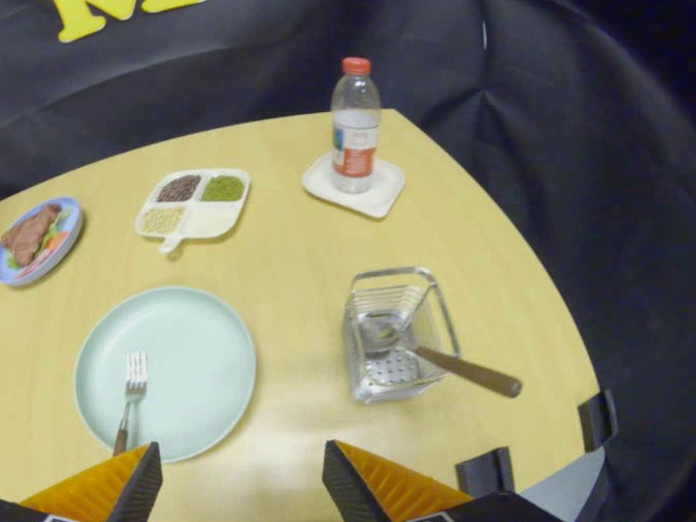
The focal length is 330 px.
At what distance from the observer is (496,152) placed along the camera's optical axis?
3.027 feet

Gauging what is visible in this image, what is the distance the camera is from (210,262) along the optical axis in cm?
39.0

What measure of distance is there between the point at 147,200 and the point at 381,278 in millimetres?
370

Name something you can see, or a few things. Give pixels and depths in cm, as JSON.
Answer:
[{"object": "fork", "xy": [131, 394], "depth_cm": 25.6}, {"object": "plate", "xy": [165, 371], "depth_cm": 28.2}, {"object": "bottle", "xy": [355, 126], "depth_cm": 39.6}, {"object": "food dish", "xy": [37, 239], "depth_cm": 36.6}, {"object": "bench", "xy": [291, 503], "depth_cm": 21.4}, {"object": "divided tray", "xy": [194, 203], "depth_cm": 44.3}]

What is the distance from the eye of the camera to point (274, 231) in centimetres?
43.1

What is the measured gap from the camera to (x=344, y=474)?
10.4cm

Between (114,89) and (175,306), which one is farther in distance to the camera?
(114,89)

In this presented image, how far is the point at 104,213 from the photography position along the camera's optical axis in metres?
0.451

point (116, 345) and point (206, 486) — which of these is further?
point (116, 345)

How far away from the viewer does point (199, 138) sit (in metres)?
0.629

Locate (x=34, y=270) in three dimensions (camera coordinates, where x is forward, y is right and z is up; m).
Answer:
(0.320, -0.435, 0.003)

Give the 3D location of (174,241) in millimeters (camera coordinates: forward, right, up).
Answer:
(387, -218, 34)

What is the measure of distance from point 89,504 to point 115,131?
889 mm

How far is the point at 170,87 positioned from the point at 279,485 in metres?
0.885

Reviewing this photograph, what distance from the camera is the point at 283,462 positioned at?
24.1 cm

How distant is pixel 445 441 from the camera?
0.265 meters

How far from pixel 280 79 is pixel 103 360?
0.804m

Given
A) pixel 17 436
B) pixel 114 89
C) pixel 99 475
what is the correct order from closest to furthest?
pixel 99 475
pixel 17 436
pixel 114 89
